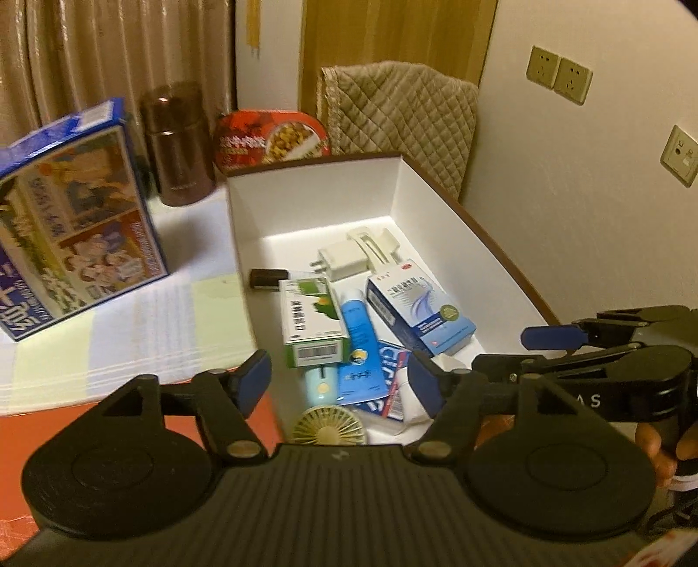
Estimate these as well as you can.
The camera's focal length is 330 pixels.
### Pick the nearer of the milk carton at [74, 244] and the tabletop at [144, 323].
milk carton

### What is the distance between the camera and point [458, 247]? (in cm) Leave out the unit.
36.2

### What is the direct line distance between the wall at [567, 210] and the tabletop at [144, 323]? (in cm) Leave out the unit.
85.0

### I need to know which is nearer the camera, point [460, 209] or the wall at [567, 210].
point [460, 209]

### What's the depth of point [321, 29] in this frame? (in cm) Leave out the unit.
48.2

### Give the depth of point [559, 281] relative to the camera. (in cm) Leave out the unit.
69.3

